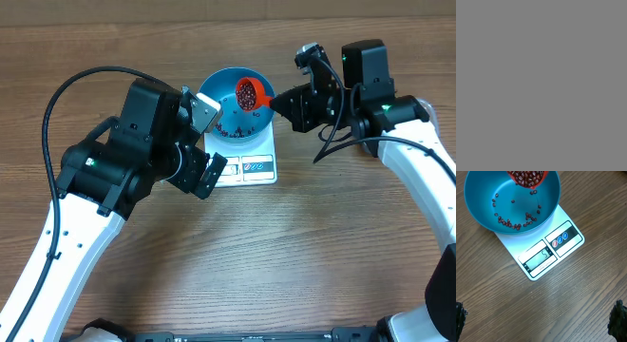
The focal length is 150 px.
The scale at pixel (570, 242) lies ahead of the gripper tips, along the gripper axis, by 252 millimetres.
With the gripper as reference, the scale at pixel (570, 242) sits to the right.
